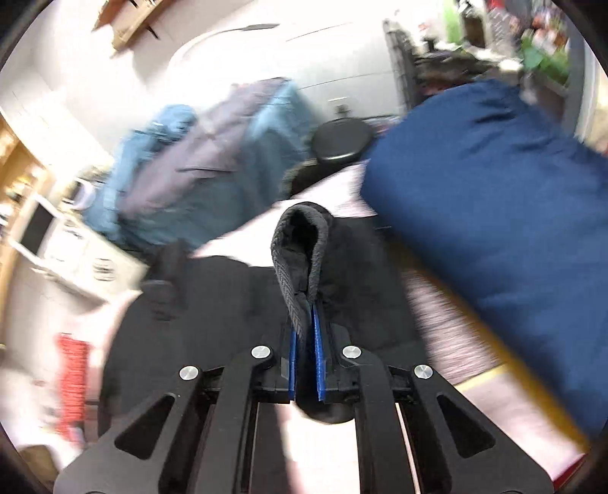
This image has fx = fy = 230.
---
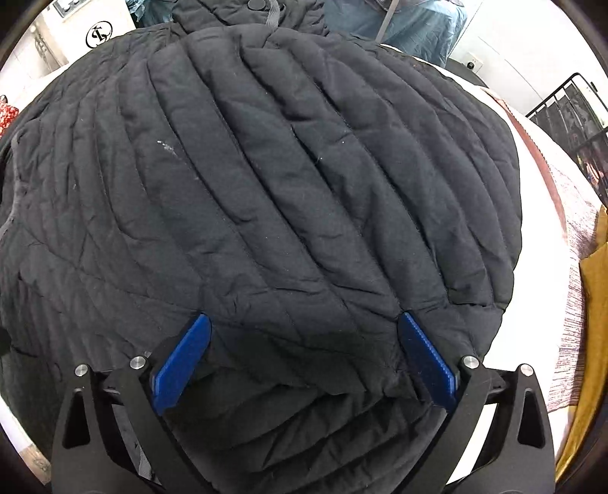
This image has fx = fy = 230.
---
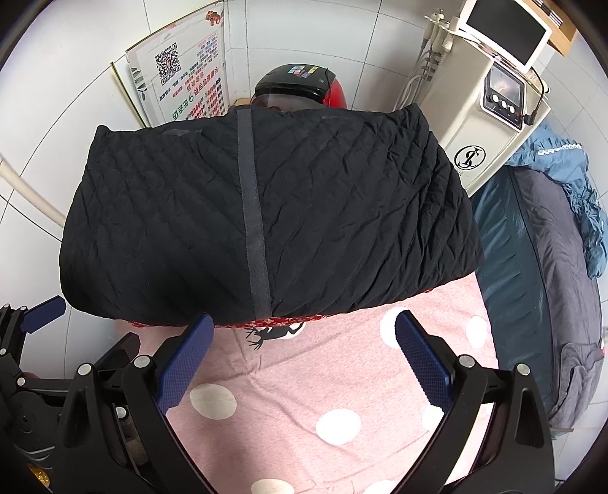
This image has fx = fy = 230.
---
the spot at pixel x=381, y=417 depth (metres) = 0.29
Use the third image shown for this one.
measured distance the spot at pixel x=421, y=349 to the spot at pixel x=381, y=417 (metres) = 0.32
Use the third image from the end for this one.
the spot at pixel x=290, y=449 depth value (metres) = 0.25
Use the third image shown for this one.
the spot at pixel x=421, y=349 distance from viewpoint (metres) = 0.08
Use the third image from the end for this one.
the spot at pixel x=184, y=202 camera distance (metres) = 0.96
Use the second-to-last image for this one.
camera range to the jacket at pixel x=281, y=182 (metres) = 0.12
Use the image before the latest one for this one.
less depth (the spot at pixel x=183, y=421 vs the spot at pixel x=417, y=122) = spot at pixel x=183, y=421
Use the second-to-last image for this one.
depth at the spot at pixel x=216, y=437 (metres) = 0.10
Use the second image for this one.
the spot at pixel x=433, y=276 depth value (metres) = 0.13
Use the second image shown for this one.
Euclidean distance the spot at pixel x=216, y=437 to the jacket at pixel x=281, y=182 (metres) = 0.15
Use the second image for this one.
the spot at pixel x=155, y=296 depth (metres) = 0.12
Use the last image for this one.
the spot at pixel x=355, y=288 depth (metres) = 0.21
